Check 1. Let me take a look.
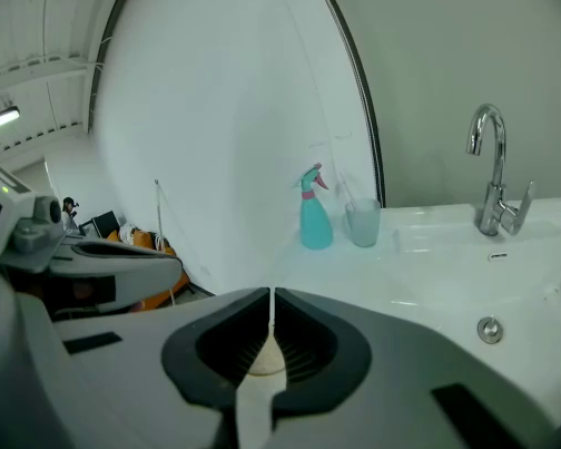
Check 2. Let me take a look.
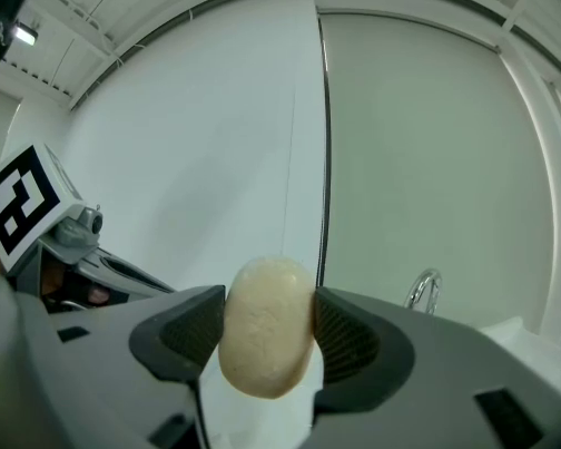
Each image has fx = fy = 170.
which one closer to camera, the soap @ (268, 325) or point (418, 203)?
soap @ (268, 325)
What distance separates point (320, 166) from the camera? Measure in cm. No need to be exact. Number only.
41
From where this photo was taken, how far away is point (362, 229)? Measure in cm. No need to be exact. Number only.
54
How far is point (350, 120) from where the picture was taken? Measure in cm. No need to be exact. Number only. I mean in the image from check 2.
56
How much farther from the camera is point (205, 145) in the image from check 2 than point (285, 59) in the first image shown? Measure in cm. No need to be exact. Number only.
19
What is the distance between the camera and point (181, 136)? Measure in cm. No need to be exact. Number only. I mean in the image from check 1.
62
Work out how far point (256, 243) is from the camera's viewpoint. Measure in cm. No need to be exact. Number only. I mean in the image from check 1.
69
